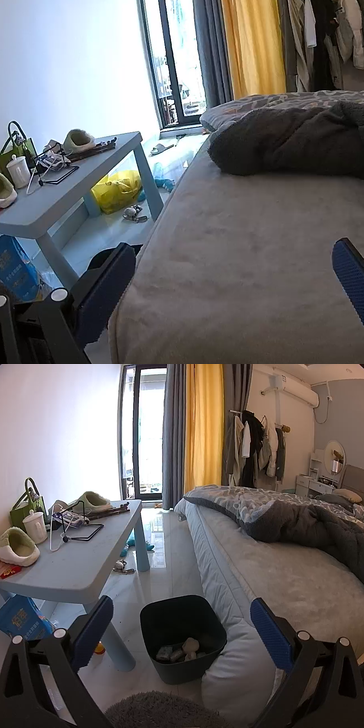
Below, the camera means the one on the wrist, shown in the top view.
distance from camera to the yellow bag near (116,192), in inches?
approximately 56.8 inches
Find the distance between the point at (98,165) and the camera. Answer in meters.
approximately 0.832 meters
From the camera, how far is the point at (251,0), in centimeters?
approximately 157.8 centimeters
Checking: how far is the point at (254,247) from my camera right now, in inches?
approximately 13.3 inches
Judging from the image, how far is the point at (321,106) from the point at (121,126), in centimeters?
approximately 155.5 centimeters
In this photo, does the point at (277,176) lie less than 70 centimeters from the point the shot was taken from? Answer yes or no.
yes
